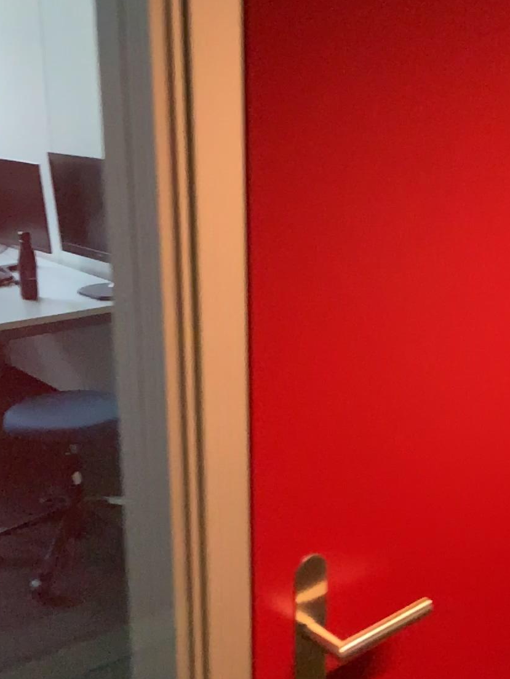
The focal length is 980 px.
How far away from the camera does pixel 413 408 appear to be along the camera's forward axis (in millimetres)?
1016

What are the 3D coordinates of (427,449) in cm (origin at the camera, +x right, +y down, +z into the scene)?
(19, 12, 105)

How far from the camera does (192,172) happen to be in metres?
0.80

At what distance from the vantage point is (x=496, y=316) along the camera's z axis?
3.50 feet

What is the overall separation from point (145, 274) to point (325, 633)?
0.44 m

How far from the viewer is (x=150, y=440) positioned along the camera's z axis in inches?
33.3

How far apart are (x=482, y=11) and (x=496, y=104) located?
92 mm

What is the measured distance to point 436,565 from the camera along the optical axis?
1.10 m

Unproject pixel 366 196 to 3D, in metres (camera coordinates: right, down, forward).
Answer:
(0.10, -0.13, 0.91)

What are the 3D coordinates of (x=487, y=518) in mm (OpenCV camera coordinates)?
(275, 213, 1143)

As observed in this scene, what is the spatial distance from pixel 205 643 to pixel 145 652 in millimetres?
56

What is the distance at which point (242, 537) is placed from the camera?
90 centimetres

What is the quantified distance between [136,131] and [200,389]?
0.22m

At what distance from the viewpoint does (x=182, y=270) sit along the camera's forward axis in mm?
811

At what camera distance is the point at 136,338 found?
837mm

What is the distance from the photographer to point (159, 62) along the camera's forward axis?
755 mm

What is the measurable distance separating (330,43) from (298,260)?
0.62 ft
